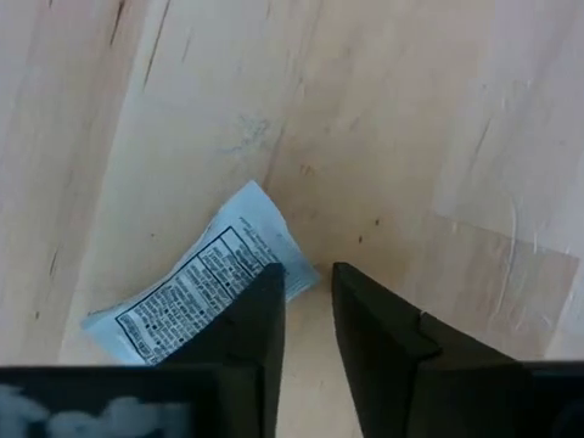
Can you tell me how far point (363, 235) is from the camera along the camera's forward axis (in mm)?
109

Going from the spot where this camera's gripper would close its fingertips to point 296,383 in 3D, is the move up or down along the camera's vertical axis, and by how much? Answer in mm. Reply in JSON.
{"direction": "down", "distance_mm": 29}

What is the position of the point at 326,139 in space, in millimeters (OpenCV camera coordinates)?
(9, -21, 107)

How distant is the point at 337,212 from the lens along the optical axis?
4.28 inches

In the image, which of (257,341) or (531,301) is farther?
(531,301)

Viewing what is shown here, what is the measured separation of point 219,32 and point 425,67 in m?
0.055

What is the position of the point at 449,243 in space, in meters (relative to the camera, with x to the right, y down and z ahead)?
(0.043, 0.007, 0.108)

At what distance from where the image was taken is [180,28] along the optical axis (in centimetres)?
10.6

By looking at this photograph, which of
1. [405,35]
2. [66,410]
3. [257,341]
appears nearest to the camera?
[66,410]

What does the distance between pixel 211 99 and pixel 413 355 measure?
0.266 ft

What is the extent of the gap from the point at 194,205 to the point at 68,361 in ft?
0.201

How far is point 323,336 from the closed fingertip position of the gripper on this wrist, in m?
0.015

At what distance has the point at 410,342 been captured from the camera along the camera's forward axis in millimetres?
66

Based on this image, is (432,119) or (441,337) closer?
(441,337)

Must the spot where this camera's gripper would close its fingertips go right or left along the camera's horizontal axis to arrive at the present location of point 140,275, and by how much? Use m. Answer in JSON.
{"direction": "left", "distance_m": 0.051}

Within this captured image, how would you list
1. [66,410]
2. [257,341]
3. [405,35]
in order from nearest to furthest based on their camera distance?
[66,410], [257,341], [405,35]

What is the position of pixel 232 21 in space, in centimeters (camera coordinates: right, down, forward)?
(-1.6, -5.3, 10.5)

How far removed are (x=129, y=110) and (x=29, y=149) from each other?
3.2 centimetres

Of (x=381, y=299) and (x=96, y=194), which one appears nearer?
(x=381, y=299)

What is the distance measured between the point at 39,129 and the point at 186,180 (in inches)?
1.77

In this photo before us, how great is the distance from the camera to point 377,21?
0.341ft

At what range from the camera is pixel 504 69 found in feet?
0.341

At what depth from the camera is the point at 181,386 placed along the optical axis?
35 millimetres

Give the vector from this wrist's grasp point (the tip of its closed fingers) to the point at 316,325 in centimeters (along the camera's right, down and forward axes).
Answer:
(0.0, 1.1, 0.2)

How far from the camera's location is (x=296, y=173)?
10.8 centimetres

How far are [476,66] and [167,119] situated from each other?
8.3 cm

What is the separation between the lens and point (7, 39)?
4.24 inches
